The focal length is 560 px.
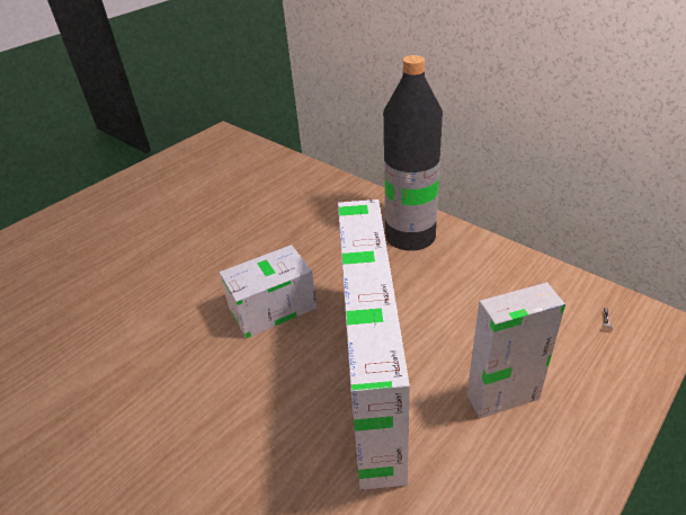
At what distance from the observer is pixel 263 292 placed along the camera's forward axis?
2.572ft

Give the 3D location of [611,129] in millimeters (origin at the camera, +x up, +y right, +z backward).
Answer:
(231, 482, -981)

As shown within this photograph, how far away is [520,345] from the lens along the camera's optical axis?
616 millimetres

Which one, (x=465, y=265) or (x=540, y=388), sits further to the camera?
(x=465, y=265)

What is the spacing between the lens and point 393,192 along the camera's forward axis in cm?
88.2

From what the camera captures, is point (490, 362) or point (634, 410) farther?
point (634, 410)

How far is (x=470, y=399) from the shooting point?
2.321 feet

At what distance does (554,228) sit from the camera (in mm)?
1176

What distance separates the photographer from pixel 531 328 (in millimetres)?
601

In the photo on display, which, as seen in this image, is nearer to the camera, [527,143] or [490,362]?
[490,362]

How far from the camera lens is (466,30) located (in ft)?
3.515

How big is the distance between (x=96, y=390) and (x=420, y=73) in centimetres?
61.6

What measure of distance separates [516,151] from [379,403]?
2.555 feet

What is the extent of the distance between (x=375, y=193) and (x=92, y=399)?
1.957 ft

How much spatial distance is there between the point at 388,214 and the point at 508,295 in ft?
1.166

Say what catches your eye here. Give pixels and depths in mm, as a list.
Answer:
- bottle (411, 159): 829 mm
- box (513, 348): 616 mm

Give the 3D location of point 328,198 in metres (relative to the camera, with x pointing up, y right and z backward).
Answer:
(0.112, -0.027, -1.077)

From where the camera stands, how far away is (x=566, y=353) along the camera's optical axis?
29.81 inches
